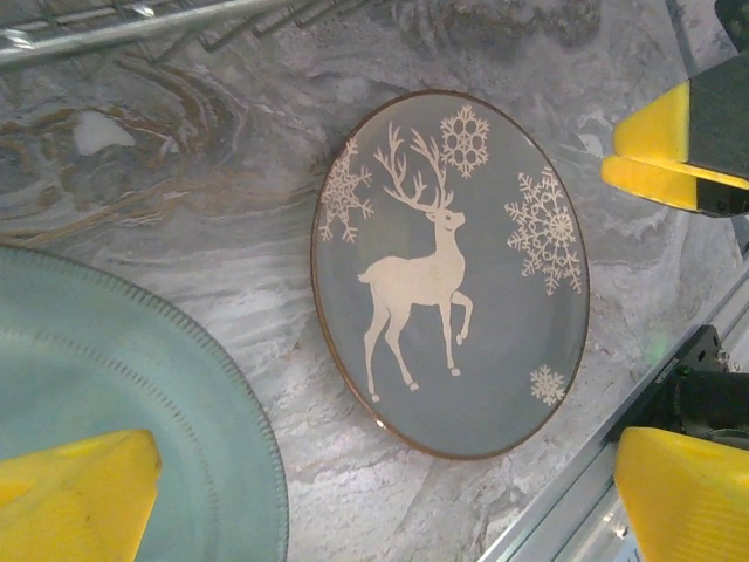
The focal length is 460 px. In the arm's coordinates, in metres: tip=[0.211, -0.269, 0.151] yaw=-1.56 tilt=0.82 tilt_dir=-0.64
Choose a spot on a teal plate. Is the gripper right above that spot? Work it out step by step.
Teal plate: at (117, 398)
Spot straight below the gripper: (233, 408)
Error right in the picture ~ -0.042 m
Error up in the picture ~ 0.004 m
Picture right, in the arm's axes = (cos(yaw), sin(yaw)) = (cos(-1.56), sin(-1.56)) = (0.011, -1.000)
Picture up, in the arm's axes = (-sin(yaw), cos(yaw)) = (1.000, 0.011)
Move = error right * picture right + error up * picture up = -0.042 * (0.011, -1.000) + 0.004 * (1.000, 0.011) = (0.004, 0.042) m
Target = tip + move = (0.211, -0.269) + (0.004, 0.042) = (0.215, -0.227) m
Distance to move = sqrt(0.004**2 + 0.042**2) = 0.042 m
Lined up (within 0.02 m)? 0.042 >= 0.02, so no
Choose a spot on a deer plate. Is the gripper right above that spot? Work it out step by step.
Deer plate: at (451, 275)
Spot straight below the gripper: (233, 408)
Error right in the picture ~ 0.135 m
Error up in the picture ~ 0.072 m
Picture right, in the arm's axes = (cos(yaw), sin(yaw)) = (cos(-1.56), sin(-1.56)) = (0.011, -1.000)
Picture up, in the arm's axes = (-sin(yaw), cos(yaw)) = (1.000, 0.011)
Move = error right * picture right + error up * picture up = 0.135 * (0.011, -1.000) + 0.072 * (1.000, 0.011) = (0.073, -0.134) m
Target = tip + move = (0.211, -0.269) + (0.073, -0.134) = (0.284, -0.403) m
Distance to move = sqrt(0.073**2 + (-0.134)**2) = 0.153 m
Lined up (within 0.02 m)? 0.153 >= 0.02, so no
